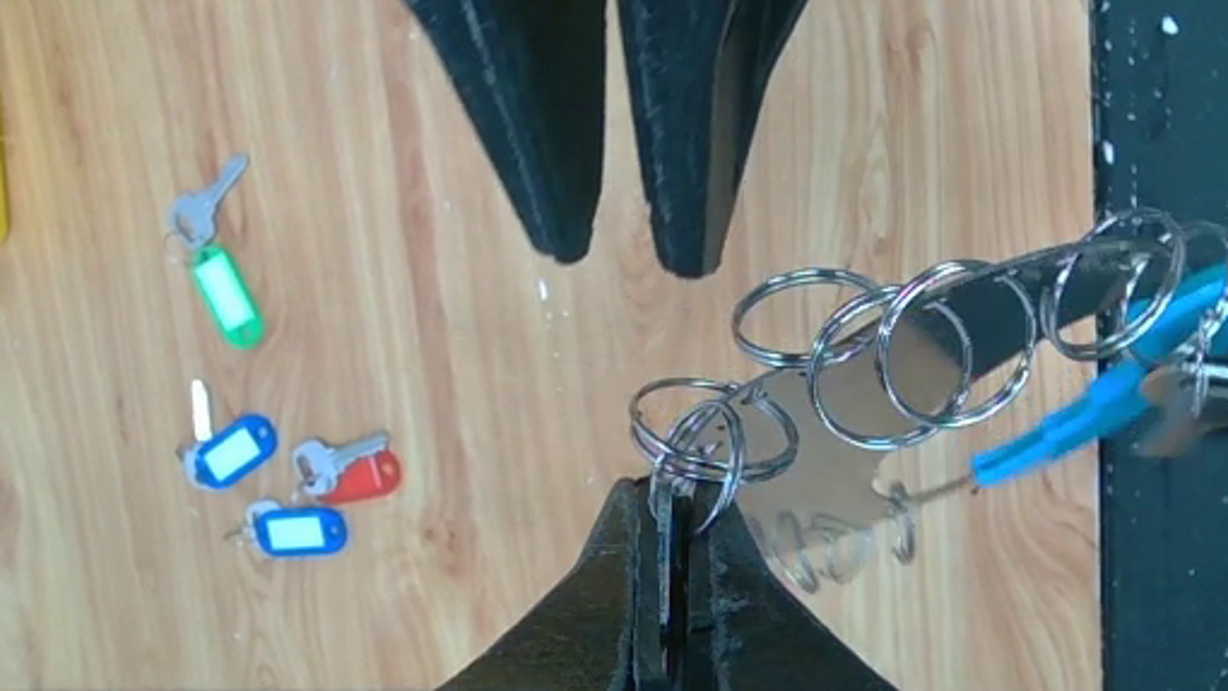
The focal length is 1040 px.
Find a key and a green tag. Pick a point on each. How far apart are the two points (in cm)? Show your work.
Key: pixel (350, 470), depth ≈ 46.6 cm
Green tag: pixel (217, 278), depth ≈ 46.5 cm
Offset across the image ≈ 10.5 cm
Depth offset = 46.6 - 46.5 = 0.1 cm
Distance = sqrt(offset across the image^2 + depth offset^2) = sqrt(10.5^2 + 0.1^2) = 10.5 cm
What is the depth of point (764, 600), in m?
0.100
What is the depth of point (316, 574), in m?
0.486
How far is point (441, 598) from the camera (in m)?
0.469
